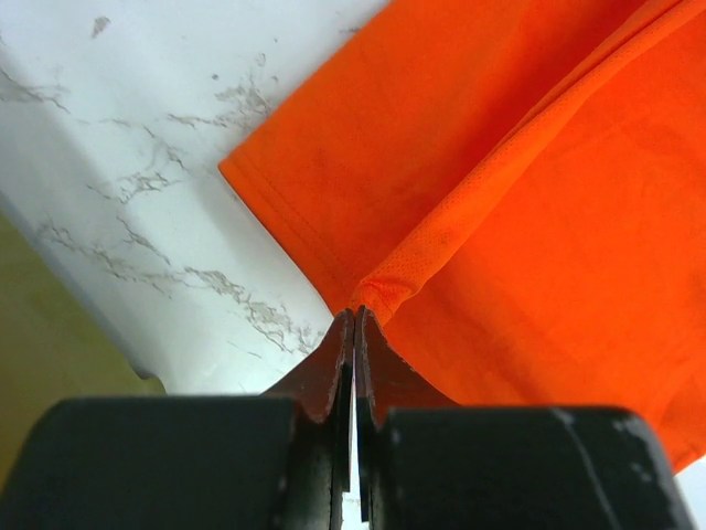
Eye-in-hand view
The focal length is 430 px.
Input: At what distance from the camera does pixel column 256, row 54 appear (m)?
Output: 0.220 metres
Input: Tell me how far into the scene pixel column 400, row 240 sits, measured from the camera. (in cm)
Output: 23.3 centimetres
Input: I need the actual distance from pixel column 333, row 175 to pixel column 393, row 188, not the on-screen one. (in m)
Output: 0.032 metres
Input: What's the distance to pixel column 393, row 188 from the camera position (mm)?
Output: 228 millimetres
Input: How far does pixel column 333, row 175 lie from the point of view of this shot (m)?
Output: 0.227 metres
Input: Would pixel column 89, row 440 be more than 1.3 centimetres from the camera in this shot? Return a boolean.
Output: True
